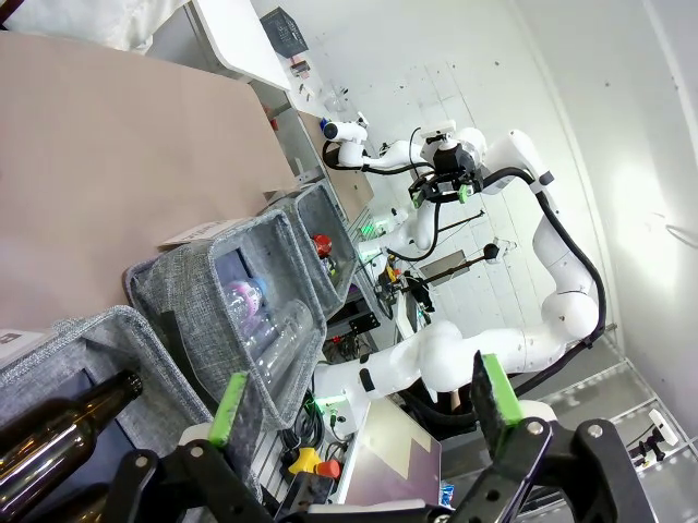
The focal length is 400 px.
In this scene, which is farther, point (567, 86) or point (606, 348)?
point (606, 348)

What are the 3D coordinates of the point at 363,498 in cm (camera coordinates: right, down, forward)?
(3.4, 55.7, 84.3)

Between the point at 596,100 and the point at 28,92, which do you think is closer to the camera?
the point at 28,92

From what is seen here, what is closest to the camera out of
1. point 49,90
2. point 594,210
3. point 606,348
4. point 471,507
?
point 471,507

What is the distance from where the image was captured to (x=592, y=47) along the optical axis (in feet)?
6.789

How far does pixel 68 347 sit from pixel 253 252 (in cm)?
37.6

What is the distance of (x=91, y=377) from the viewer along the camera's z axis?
0.284 m

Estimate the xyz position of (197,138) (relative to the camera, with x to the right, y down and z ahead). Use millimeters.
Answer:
(-262, -223, 628)

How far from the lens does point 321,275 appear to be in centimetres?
73.0

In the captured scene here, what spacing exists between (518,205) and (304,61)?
7.544ft

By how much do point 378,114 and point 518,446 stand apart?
11.995ft

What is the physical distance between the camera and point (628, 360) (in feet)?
10.690

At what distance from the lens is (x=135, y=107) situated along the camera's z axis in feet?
1.584

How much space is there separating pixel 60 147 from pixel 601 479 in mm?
489

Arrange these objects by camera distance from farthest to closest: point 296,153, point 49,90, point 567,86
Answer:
point 567,86, point 296,153, point 49,90

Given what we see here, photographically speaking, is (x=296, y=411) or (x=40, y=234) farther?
(x=296, y=411)

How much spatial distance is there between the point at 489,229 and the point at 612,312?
1626 mm

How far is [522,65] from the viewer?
9.874 feet

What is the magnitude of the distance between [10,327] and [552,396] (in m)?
4.193

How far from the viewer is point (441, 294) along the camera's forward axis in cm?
374.3

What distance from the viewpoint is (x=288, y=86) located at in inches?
55.28

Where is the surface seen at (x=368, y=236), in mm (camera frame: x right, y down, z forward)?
(110, -179, 2333)

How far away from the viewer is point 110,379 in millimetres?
279
